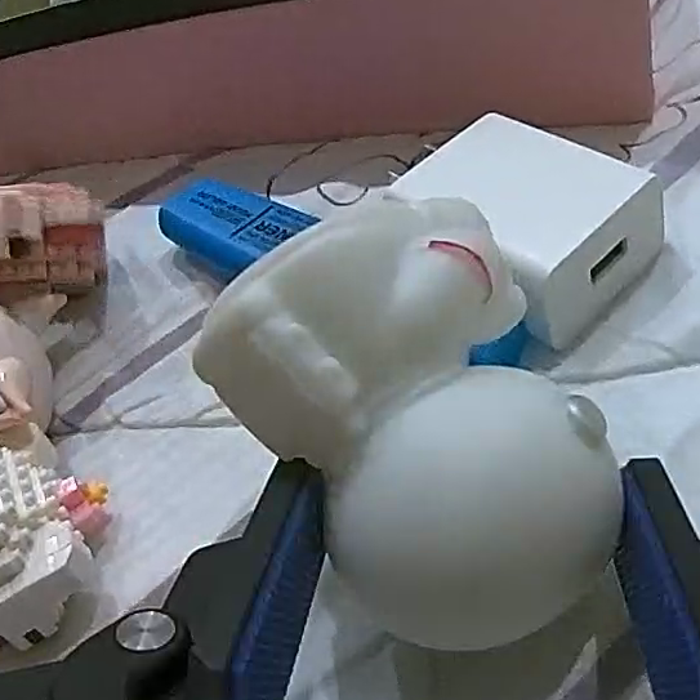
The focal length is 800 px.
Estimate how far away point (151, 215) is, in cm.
21.8
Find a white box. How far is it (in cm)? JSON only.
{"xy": [576, 221], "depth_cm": 15.5}
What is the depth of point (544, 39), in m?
0.20
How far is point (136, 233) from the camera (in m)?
0.21
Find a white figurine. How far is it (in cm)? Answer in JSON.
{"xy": [476, 489], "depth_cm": 9.9}
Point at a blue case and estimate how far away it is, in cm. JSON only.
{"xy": [218, 221], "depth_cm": 18.9}
